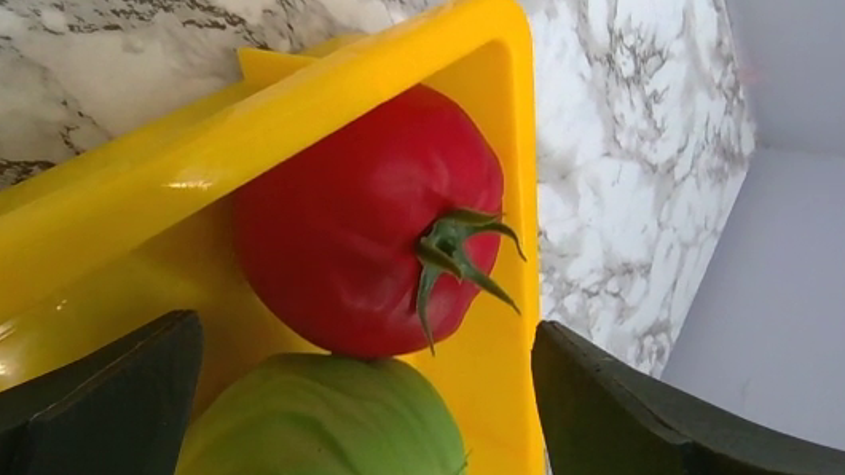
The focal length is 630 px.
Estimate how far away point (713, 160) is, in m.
0.555
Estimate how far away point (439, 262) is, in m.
0.158
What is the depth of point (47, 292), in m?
0.099
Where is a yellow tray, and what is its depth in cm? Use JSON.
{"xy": [19, 284], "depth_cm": 9.6}
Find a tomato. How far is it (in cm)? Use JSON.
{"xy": [367, 239], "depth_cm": 14.9}
